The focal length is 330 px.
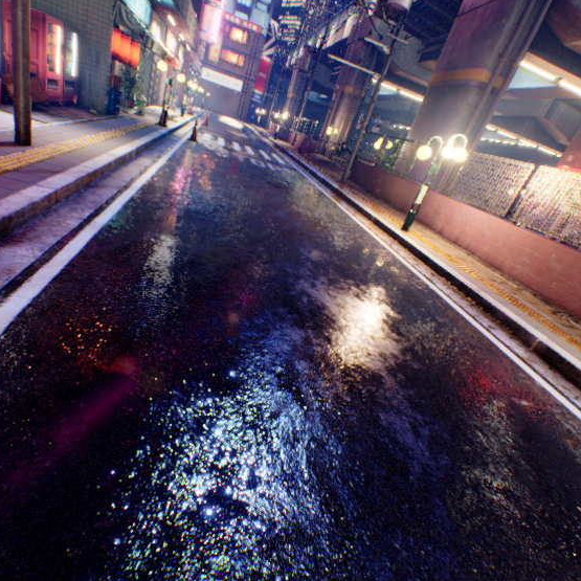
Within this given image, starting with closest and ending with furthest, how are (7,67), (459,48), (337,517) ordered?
(337,517) → (7,67) → (459,48)

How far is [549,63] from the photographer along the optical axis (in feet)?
41.9

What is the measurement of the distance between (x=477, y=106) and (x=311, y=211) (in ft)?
28.0

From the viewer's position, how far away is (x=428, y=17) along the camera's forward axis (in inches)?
778

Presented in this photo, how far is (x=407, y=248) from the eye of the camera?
7.57 meters

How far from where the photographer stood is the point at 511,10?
10901mm

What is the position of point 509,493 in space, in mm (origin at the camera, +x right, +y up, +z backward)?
(1445, -1341, -2303)

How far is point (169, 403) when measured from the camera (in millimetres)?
2041

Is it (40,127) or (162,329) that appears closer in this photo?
(162,329)

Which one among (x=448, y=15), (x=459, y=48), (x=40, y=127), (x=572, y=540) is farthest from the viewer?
(x=448, y=15)

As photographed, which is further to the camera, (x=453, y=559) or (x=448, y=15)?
(x=448, y=15)

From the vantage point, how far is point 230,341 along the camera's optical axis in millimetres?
2760

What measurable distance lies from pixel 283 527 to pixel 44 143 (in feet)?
21.9

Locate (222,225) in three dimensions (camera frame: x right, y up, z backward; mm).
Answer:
(-1088, 1037, -5266)

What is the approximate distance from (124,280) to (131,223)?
149 cm

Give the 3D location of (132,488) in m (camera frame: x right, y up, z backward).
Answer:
(-0.74, -0.92, -1.57)

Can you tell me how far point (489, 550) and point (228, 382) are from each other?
176 cm

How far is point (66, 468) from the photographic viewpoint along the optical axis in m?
1.55

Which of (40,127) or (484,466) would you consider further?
(40,127)

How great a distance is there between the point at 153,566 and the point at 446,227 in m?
9.79

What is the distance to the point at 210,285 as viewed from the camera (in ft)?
11.4

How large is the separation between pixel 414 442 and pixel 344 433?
21.3 inches

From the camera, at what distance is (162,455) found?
68.9 inches
